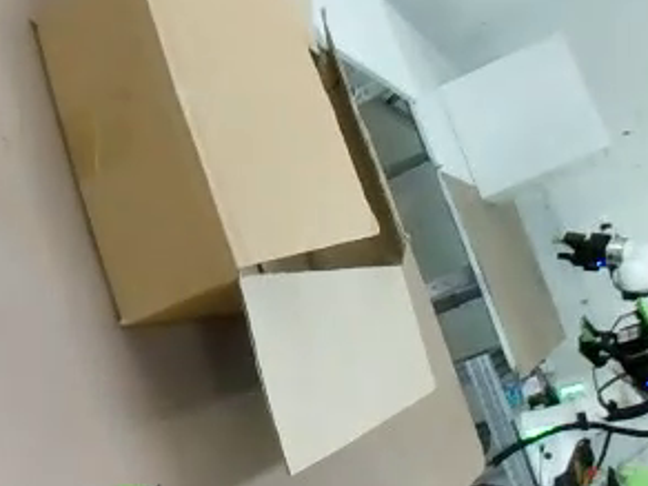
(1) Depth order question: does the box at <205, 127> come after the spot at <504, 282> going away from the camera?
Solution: no
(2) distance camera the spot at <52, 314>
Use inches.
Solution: approx. 18.8 inches
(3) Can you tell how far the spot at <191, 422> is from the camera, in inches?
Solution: approx. 22.2 inches
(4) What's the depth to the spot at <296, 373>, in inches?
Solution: approx. 21.3 inches
